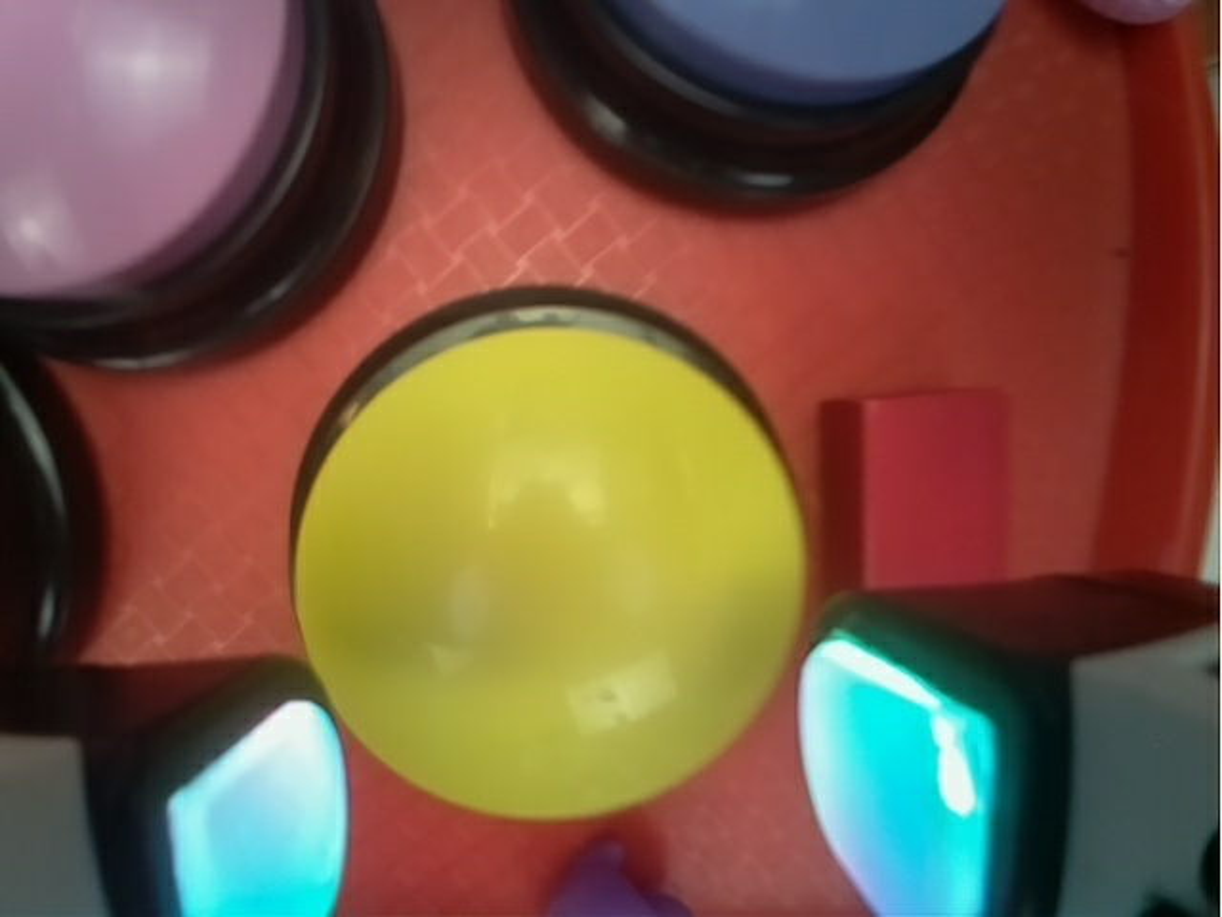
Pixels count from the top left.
Which is farther from the spot the photo was taken from, the red block at 930,488 or the yellow button at 550,570? Answer: red block
I'm wondering whether the yellow button at 550,570 is less wide than 20 cm. Answer: Yes
I'm wondering how far the red block at 930,488 is from the yellow button at 550,570. Use cm. Number only. Answer: 7.0
